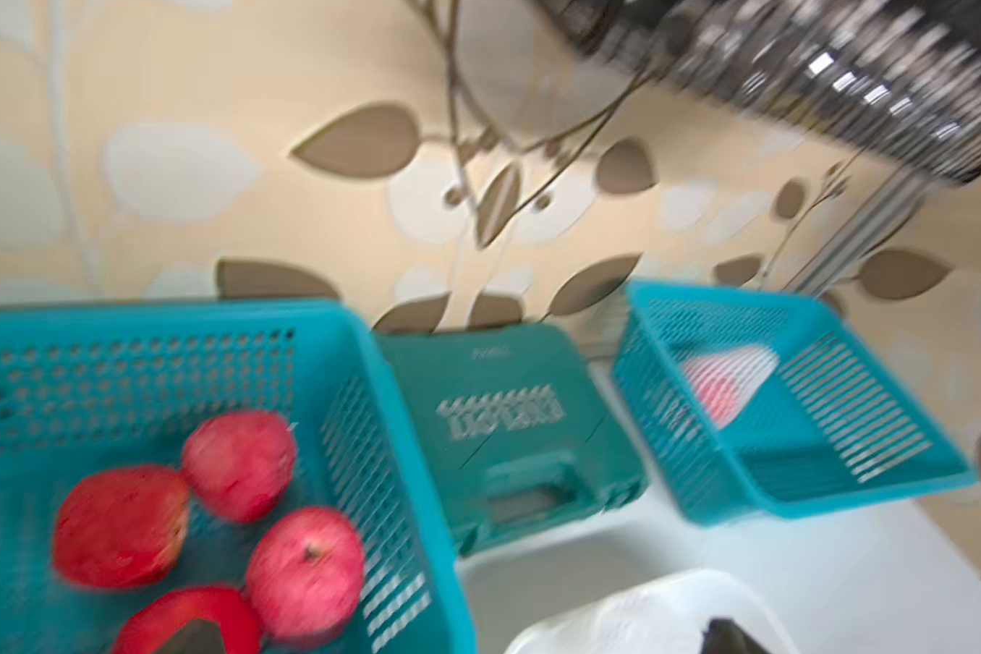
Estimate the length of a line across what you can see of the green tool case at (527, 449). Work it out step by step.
True size: about 17.7 cm
Edge pixels: (483, 331), (556, 524)
Size in pixels = sqrt((556 - 483)^2 + (524 - 331)^2) = 206 px
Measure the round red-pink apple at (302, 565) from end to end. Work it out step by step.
True size: about 7.2 cm
Edge pixels: (279, 521), (340, 635)
Size in pixels = sqrt((340 - 279)^2 + (635 - 521)^2) = 129 px
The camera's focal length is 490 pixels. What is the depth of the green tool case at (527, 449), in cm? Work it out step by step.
Depth = focal length * true size / size in pixels = 490 * 17.7 / 206 = 42.1 cm
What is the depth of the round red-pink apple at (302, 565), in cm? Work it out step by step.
Depth = focal length * true size / size in pixels = 490 * 7.2 / 129 = 27.3 cm
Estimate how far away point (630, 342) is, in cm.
52.7
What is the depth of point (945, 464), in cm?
51.9
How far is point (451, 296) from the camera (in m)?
0.463
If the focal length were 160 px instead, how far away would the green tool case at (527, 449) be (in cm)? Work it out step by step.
Depth = focal length * true size / size in pixels = 160 * 17.7 / 206 = 13.7 cm
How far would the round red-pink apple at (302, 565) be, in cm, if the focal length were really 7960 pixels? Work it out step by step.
Depth = focal length * true size / size in pixels = 7960 * 7.2 / 129 = 444.3 cm
